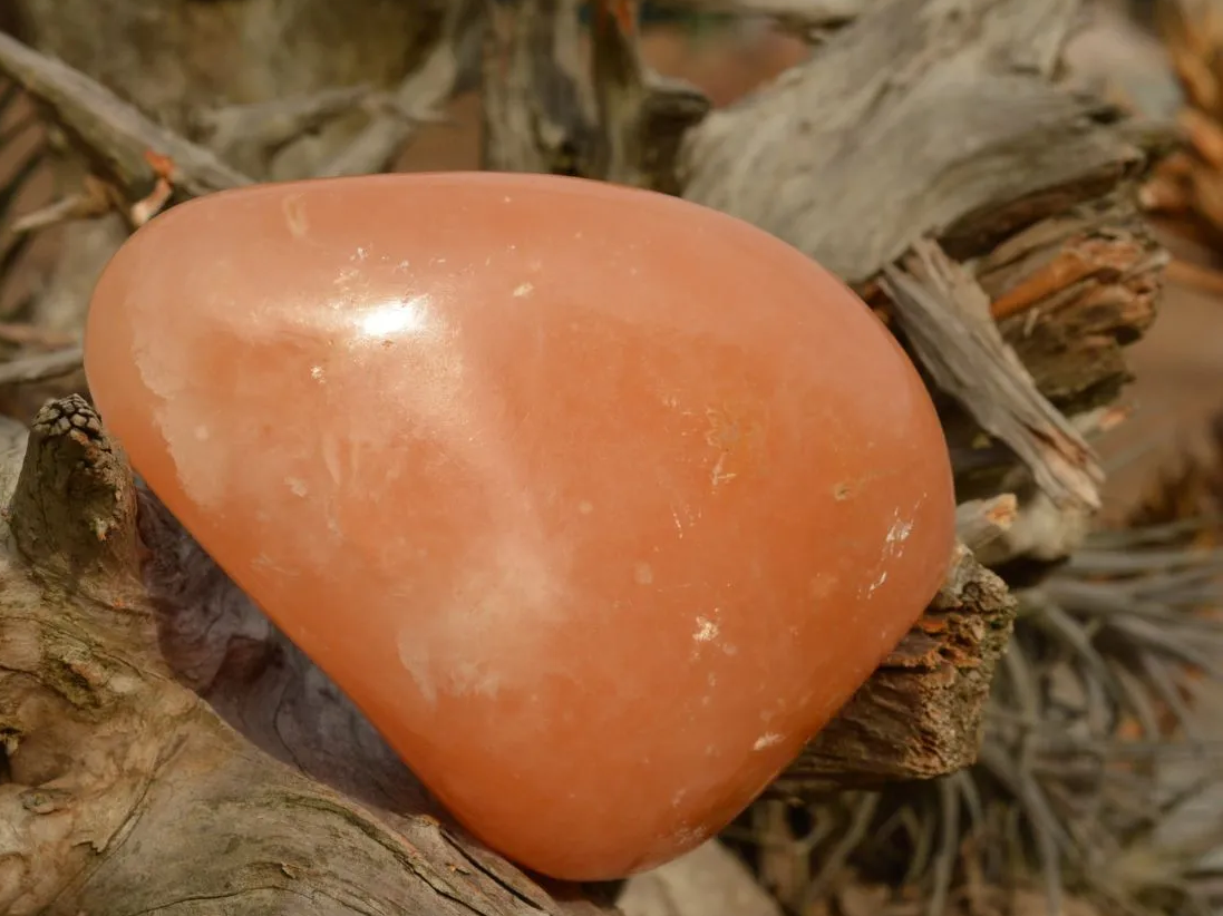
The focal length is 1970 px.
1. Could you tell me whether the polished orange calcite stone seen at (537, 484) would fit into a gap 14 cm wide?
yes
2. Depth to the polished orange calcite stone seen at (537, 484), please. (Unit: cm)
about 22.4 cm
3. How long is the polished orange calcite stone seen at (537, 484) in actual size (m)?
about 0.100 m
